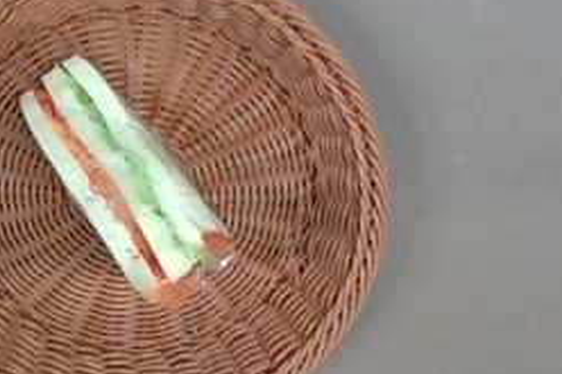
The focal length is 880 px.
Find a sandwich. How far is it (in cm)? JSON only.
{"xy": [134, 191], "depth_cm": 44.8}
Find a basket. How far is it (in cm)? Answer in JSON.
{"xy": [3, 275], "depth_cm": 55.2}
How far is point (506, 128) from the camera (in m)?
0.545
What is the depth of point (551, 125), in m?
0.545
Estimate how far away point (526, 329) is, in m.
0.582
